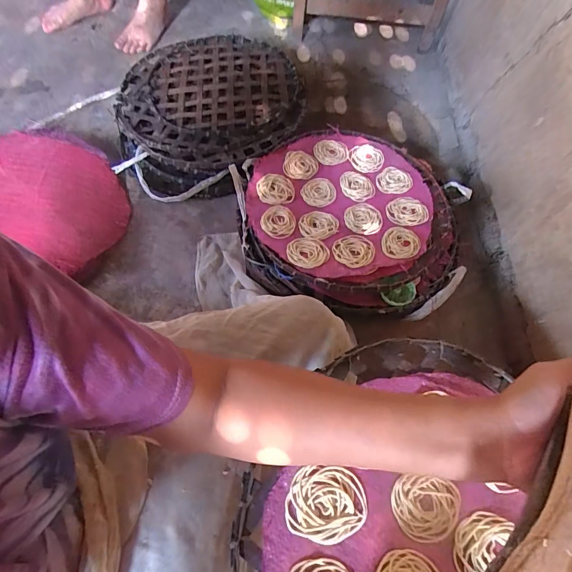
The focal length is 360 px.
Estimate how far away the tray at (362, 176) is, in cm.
71.0
